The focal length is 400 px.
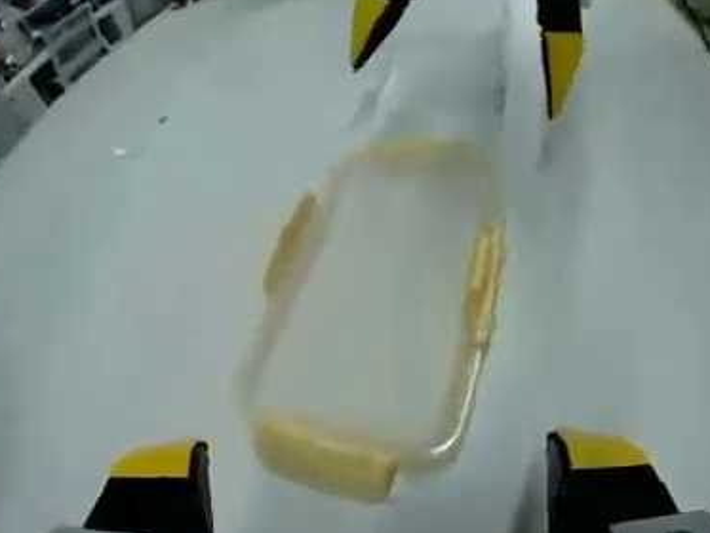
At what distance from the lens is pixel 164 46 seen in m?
0.609

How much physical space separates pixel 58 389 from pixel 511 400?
282mm

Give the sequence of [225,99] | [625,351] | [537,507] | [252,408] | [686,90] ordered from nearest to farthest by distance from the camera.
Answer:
1. [537,507]
2. [625,351]
3. [252,408]
4. [686,90]
5. [225,99]

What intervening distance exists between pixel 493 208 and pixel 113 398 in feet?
0.824

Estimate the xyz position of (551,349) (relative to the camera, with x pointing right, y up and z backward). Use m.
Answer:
(0.088, -0.038, -0.165)

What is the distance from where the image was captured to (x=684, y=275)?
16.2 cm

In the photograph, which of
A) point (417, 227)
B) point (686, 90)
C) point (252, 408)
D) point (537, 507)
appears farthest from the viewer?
point (686, 90)

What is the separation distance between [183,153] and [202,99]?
9.9cm

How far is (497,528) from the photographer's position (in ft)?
0.419

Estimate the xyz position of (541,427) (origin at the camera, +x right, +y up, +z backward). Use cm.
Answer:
(7.7, -6.8, -14.7)

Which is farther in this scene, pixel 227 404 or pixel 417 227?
pixel 417 227

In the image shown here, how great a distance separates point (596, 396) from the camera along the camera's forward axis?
146 mm

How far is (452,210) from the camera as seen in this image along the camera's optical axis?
0.727 feet

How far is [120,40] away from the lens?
2195 millimetres

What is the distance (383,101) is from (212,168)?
0.148m

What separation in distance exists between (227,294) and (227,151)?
0.145m

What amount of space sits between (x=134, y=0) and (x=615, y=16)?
3000 millimetres

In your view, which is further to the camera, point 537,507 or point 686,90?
point 686,90

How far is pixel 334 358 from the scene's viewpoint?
0.617ft

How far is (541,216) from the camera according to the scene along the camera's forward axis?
0.207 metres

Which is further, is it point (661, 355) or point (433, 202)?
point (433, 202)

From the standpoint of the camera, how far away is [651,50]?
284mm

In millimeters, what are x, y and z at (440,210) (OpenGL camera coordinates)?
(48, 32, -224)
